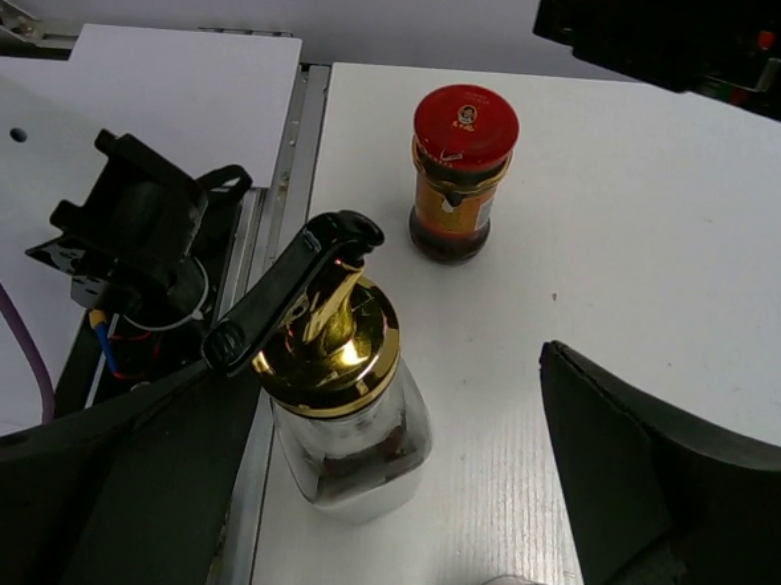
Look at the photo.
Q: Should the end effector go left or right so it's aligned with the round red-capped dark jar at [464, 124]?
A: Right!
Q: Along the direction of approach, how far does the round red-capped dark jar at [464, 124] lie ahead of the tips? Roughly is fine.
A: Roughly 20 centimetres.
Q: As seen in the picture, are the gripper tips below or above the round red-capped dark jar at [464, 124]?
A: Below.
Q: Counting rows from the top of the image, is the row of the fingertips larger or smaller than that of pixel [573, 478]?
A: Smaller.
